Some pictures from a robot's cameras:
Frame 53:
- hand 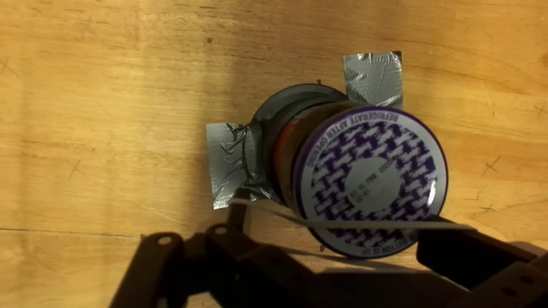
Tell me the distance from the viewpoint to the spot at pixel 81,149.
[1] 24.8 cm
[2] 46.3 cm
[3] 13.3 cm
[1] 24.8 cm

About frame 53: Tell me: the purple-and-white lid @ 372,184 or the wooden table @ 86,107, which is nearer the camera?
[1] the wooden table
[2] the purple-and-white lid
[2] the purple-and-white lid

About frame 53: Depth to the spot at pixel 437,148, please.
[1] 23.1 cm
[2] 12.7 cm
[2] 12.7 cm

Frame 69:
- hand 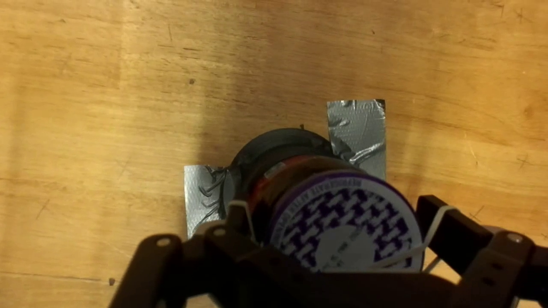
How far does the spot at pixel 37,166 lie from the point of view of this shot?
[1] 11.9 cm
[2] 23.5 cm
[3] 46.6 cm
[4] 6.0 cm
[2] 23.5 cm

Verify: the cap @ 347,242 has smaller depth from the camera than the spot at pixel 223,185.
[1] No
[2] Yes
[2] Yes

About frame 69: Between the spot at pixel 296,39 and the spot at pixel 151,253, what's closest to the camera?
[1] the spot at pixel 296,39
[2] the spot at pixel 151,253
[2] the spot at pixel 151,253

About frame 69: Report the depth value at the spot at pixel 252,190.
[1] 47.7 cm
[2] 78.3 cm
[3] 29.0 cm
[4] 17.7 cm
[4] 17.7 cm

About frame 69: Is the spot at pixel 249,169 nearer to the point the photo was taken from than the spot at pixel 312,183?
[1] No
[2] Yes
[1] No

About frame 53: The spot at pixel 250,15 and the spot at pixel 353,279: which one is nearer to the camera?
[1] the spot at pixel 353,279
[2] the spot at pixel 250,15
[1] the spot at pixel 353,279

